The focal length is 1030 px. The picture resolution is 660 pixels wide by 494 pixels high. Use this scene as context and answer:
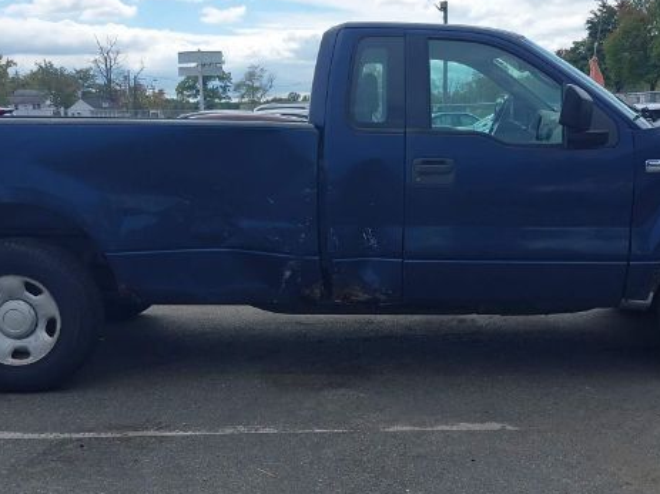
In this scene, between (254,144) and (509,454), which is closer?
(509,454)

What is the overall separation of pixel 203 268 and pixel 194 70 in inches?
793

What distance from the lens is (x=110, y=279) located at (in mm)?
6297

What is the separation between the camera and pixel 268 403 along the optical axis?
18.6 feet

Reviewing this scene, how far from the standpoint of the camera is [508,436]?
503 centimetres

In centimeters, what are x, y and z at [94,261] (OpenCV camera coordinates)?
(-140, 8, 617)

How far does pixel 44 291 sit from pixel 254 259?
118 cm

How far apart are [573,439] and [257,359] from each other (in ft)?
7.66

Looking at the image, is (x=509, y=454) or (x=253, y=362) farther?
(x=253, y=362)

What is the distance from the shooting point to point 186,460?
480 cm

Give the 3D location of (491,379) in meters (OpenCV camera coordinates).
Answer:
(0.95, 0.78, 6.05)

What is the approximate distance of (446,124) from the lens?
5709 millimetres

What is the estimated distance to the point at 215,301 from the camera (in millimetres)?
5908

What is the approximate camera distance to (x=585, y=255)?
570 cm

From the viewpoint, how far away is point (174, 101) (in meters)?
33.4

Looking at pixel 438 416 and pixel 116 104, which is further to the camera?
pixel 116 104

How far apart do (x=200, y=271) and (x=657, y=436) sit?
2.59 metres

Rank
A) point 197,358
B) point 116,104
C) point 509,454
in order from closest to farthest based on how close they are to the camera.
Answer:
point 509,454, point 197,358, point 116,104

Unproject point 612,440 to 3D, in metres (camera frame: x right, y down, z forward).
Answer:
(1.36, 0.93, 4.95)

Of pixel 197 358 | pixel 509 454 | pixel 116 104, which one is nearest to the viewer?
pixel 509 454

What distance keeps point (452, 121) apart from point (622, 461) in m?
2.08

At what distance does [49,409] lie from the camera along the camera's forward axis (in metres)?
5.64

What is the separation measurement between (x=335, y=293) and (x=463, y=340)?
1489mm
